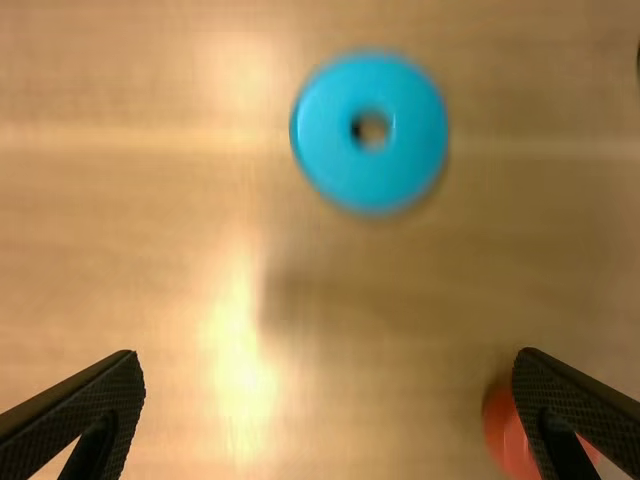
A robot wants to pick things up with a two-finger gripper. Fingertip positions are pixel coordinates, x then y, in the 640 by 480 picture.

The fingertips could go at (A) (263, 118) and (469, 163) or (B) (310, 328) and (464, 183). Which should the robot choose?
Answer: A

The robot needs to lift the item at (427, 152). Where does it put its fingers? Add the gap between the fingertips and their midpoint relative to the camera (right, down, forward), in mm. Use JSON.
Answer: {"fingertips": [[270, 113], [463, 166]], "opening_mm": 83, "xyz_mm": [18, -41, 161]}

